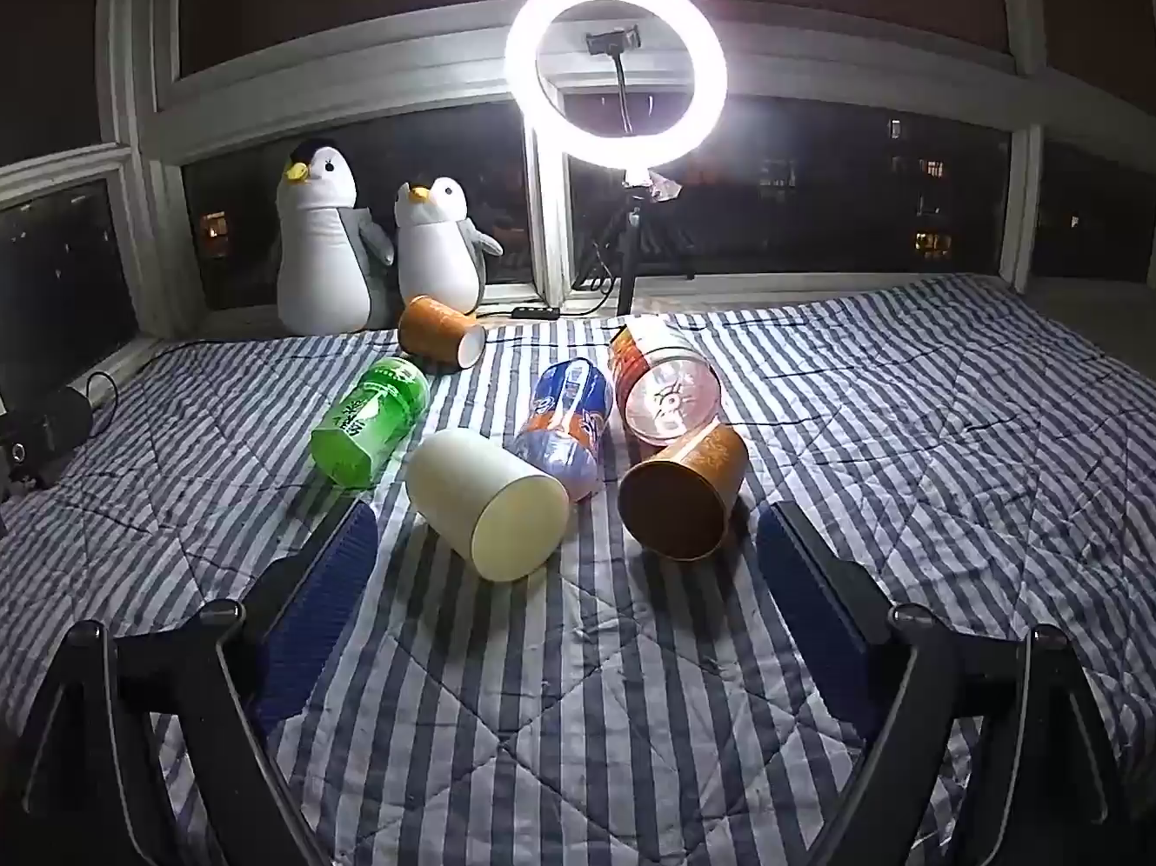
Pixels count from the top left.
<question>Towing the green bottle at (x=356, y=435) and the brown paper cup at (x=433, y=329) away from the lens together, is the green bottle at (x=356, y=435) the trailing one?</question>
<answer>yes</answer>
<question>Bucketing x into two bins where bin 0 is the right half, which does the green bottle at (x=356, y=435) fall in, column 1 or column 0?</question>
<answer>column 1</answer>
